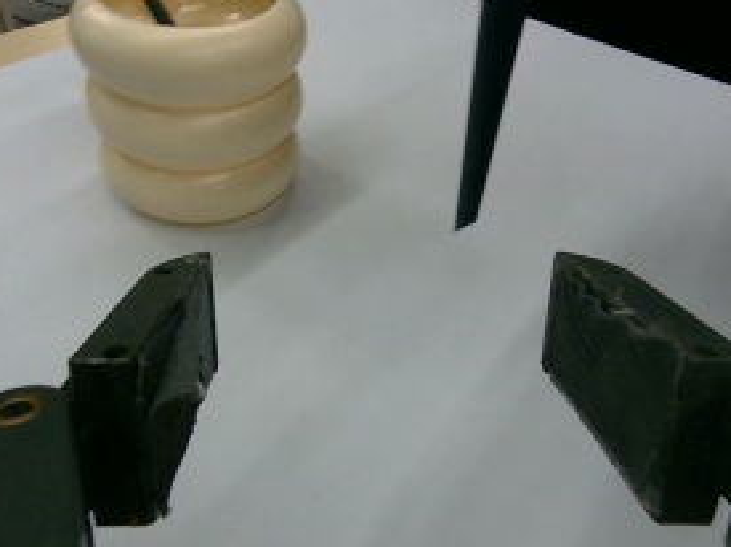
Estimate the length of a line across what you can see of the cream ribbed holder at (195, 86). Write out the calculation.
Real span ≈ 9.6 cm
Opposite edges: (86, 92), (301, 92)
Span in the image = 301 - 86 = 215 px
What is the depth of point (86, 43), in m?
0.23
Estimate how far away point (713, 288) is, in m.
0.29
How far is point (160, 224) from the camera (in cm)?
29.0
